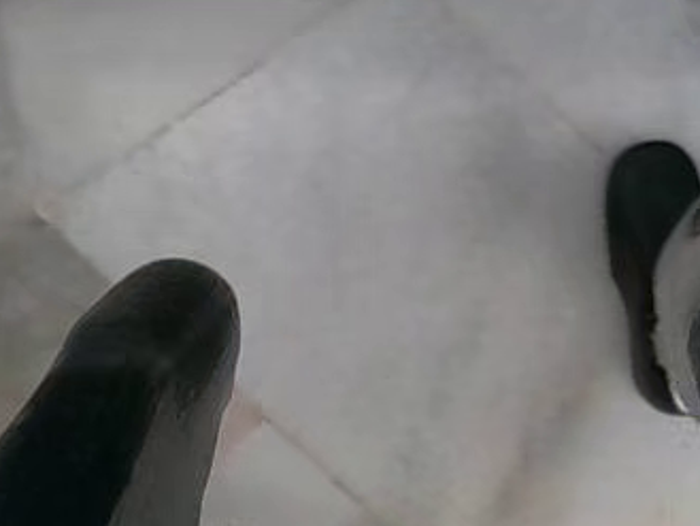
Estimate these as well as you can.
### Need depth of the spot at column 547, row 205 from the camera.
59.9 centimeters.

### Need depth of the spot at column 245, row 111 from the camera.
62.0 centimeters.

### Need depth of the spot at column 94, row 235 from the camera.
65.2 centimeters.

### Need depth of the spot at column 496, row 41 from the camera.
58.7 centimeters.

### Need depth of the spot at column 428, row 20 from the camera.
59.1 centimeters.

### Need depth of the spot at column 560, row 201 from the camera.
59.7 centimeters.

